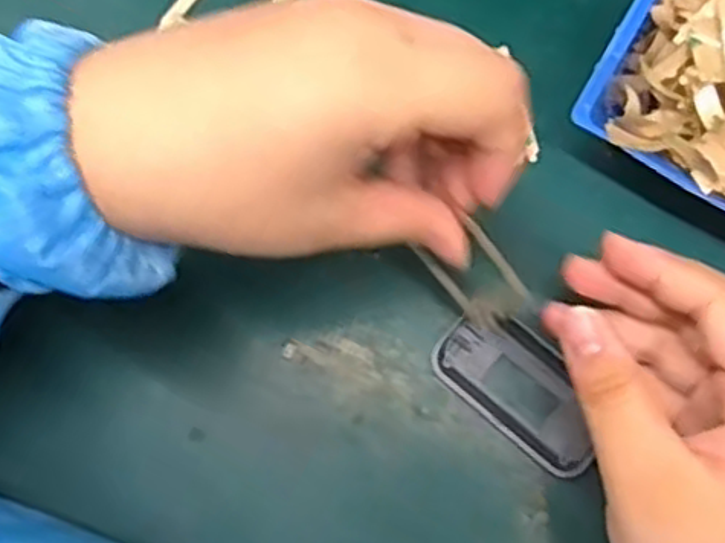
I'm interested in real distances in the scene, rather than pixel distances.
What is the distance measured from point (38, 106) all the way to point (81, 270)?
0.05 m

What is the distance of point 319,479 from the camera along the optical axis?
368 mm

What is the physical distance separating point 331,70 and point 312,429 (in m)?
0.17

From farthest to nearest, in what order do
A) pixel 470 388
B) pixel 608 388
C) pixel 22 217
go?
pixel 470 388
pixel 608 388
pixel 22 217

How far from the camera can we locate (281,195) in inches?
10.08

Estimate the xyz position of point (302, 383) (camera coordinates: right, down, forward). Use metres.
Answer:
(-0.025, 0.046, 0.376)

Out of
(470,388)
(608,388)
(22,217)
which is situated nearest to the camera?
(22,217)

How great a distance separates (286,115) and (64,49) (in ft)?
0.24

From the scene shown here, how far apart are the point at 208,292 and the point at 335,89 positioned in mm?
161

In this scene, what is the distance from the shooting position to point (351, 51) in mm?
243

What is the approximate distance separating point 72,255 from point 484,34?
8.73 inches

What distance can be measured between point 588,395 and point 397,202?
0.08 meters

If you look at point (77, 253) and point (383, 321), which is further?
point (383, 321)

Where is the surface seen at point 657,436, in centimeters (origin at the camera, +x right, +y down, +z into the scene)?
(8.8, 4.9, 26.8)

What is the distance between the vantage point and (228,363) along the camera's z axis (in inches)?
14.88

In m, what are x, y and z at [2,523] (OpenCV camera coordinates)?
(-0.112, 0.079, 0.286)

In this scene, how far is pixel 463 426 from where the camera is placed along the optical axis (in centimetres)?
37.0

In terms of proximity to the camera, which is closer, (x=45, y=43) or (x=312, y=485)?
(x=45, y=43)

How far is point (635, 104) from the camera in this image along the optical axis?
353 mm

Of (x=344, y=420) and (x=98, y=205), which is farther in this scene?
(x=344, y=420)

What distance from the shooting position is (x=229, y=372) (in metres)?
0.38

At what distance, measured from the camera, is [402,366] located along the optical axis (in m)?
0.37

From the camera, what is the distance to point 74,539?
0.30 m
